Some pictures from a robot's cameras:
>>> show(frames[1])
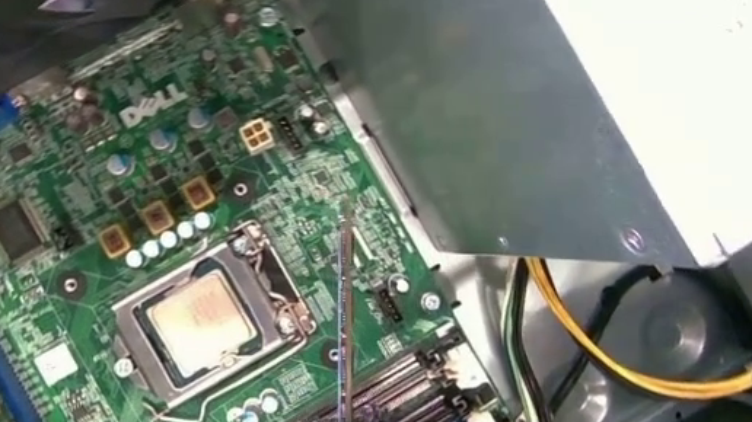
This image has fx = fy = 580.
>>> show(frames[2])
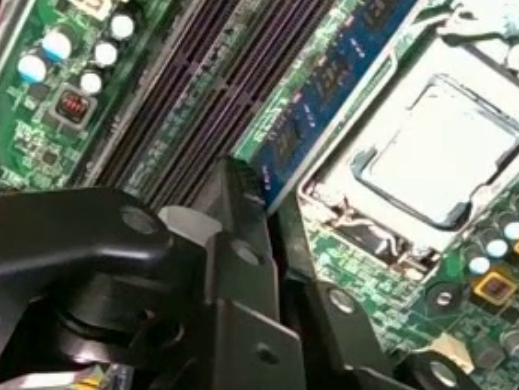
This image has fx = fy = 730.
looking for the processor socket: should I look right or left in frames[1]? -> Left
